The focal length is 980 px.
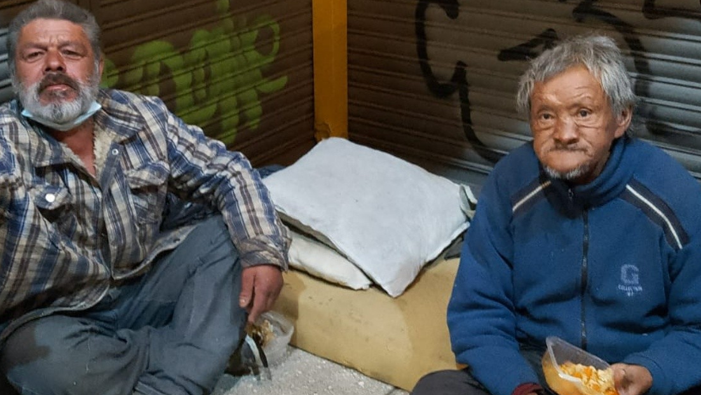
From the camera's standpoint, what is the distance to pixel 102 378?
2931mm

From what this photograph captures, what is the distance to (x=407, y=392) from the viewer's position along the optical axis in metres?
3.35

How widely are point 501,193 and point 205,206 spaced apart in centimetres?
114

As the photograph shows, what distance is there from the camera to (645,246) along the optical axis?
8.72 ft

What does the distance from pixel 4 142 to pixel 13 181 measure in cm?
13

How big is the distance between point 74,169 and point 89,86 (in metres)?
0.27

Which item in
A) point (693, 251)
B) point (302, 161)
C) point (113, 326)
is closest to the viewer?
point (693, 251)

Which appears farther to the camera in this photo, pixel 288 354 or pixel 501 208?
pixel 288 354

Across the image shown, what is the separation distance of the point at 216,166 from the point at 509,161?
1049 millimetres

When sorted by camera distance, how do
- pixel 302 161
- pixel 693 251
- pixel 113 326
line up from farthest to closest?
pixel 302 161, pixel 113 326, pixel 693 251

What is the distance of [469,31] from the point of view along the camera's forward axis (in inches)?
172

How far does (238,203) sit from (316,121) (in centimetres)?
177

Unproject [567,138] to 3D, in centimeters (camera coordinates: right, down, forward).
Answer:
(57, -16, 262)

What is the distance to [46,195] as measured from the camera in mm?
2959

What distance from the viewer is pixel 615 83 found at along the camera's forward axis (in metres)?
2.66

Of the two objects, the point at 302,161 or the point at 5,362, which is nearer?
the point at 5,362

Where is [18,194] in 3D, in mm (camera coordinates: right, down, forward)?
(-992, -8, 2877)

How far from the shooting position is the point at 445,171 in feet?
15.3

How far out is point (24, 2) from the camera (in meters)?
3.48

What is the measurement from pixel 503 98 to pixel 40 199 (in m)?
2.18

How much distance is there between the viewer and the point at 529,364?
109 inches

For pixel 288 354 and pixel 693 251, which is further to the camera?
pixel 288 354

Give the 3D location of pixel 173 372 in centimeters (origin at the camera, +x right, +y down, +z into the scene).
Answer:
(-56, 56, 308)
